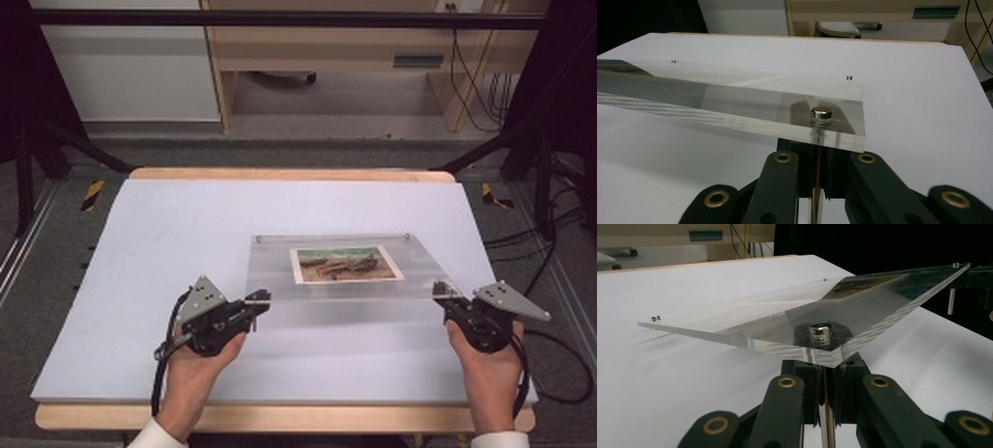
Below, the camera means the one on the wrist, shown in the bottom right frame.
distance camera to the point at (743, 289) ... 37.6 cm.
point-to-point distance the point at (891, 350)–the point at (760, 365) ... 19.3 cm.
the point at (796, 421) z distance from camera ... 5.5 cm.
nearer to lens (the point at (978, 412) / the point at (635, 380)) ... The point at (635, 380).
